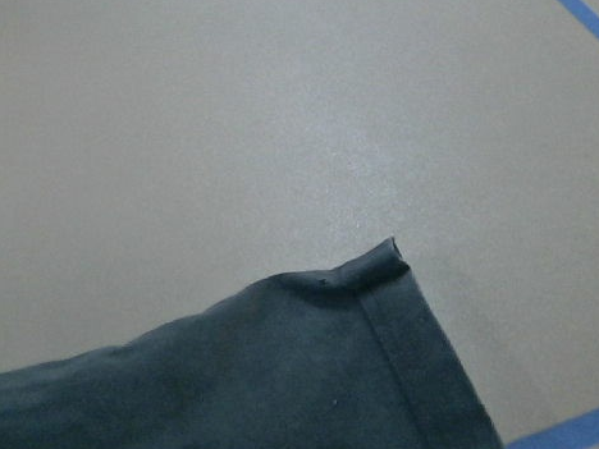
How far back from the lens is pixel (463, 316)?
Approximately 23.1 centimeters.

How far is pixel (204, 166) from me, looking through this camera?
Approximately 28.6 centimeters.

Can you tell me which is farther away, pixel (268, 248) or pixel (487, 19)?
Pixel (487, 19).

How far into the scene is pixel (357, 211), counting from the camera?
Approximately 26.2 centimeters.

